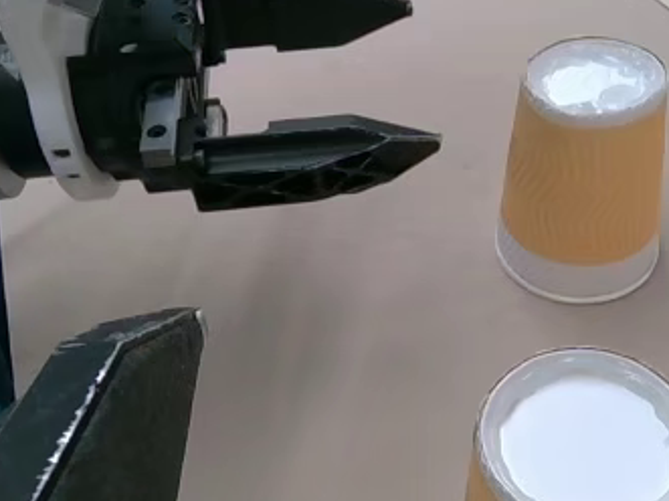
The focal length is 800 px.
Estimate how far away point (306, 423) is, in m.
0.30
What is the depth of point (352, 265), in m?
0.36
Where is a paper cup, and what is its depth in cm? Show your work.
Pixel: (585, 166)
Edges: (574, 302), (590, 40)
Apparent size = √((590 - 574)² + (302 - 40)²) = 262 px
Real size ≈ 10.1 cm
Distance = focal length · real size / apparent size = 800 · 10.1 / 262 = 30.8 cm
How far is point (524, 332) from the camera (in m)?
0.32
